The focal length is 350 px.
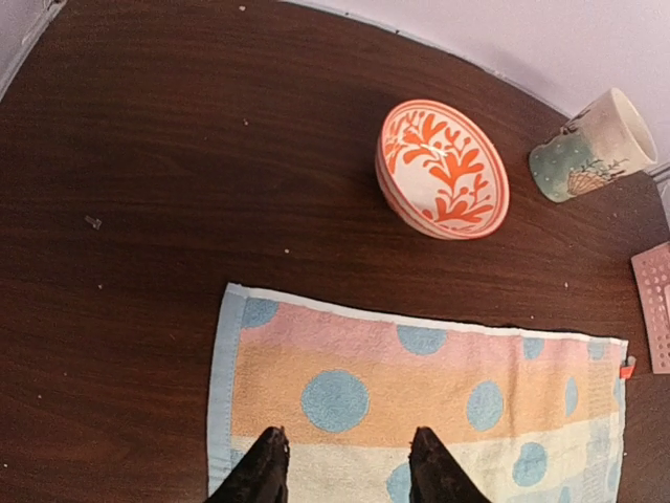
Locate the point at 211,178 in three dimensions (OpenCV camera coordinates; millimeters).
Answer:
(-95, -60, 236)

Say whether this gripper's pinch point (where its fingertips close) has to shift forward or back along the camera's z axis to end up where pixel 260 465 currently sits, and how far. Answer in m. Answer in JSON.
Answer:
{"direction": "back", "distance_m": 0.021}

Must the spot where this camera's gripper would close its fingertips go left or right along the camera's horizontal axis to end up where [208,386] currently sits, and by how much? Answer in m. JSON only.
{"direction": "left", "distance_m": 0.086}

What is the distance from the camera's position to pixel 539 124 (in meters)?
0.417

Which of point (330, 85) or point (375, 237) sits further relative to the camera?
point (330, 85)

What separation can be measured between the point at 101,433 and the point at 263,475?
170 millimetres

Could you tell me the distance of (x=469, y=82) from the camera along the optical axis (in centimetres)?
38.0

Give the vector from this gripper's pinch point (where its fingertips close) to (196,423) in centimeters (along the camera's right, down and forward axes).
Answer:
(-9.3, 4.8, 9.8)

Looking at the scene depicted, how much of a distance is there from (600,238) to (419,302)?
334 mm

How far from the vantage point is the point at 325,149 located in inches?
10.85

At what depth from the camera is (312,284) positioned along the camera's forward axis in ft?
0.794

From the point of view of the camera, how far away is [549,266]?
0.340 meters

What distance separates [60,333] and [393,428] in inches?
9.30

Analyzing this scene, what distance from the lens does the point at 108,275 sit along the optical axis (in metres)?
0.194

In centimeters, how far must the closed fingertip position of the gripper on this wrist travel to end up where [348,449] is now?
14.4

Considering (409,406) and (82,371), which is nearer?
(82,371)

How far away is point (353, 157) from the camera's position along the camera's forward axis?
28.3 cm

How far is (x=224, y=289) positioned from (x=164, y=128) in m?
0.134

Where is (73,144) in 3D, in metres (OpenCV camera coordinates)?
(-0.205, -0.089, 0.203)

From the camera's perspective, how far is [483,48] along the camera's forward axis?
1.309 ft

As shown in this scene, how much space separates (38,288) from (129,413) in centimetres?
10.3

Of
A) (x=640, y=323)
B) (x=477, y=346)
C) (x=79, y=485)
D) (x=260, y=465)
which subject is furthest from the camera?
(x=640, y=323)

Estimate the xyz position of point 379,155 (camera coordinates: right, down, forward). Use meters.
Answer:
(0.023, -0.070, 0.225)

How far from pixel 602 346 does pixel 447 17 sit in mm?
453

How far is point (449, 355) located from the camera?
0.870 feet

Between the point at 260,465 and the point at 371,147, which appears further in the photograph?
the point at 371,147

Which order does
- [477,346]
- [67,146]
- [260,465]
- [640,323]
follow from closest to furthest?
[260,465]
[67,146]
[477,346]
[640,323]
